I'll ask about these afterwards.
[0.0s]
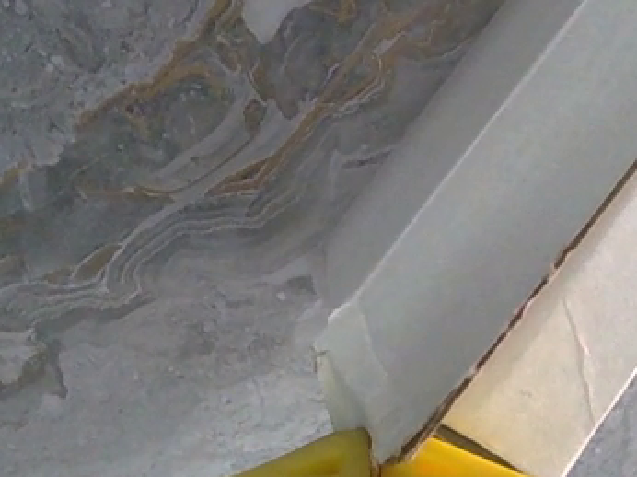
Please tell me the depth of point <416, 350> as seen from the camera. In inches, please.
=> 3.4 inches
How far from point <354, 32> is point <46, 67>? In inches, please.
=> 3.6 inches
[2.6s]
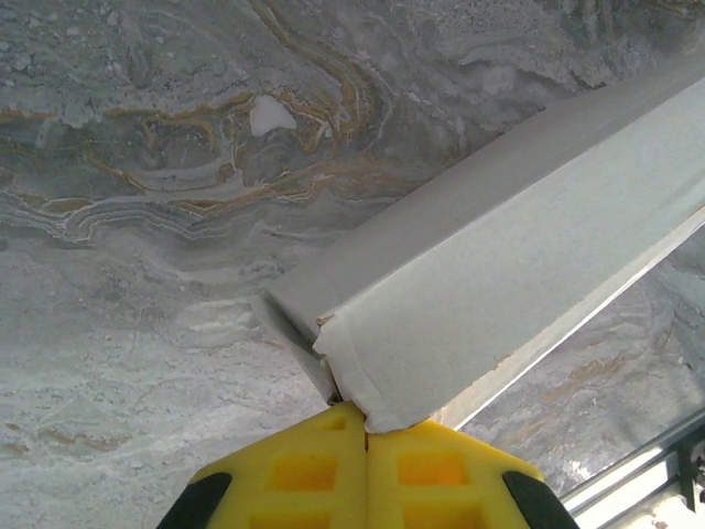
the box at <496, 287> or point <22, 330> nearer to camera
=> the box at <496, 287>
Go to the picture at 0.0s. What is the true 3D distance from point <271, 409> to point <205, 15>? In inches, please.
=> 4.9 inches
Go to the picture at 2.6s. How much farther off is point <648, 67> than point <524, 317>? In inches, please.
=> 7.5 inches
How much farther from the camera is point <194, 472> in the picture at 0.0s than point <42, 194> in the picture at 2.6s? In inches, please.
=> 2.5 inches
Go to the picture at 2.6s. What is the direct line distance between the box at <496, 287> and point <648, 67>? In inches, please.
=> 11.2 inches
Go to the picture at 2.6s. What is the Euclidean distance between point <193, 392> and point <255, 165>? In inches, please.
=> 4.4 inches
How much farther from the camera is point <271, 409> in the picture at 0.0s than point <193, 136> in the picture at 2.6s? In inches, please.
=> 1.7 inches
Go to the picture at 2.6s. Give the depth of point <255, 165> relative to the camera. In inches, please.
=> 8.0 inches
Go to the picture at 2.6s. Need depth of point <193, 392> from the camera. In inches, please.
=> 8.1 inches
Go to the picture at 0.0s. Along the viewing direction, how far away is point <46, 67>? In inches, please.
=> 8.4 inches
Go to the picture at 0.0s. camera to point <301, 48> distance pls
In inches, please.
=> 8.6 inches
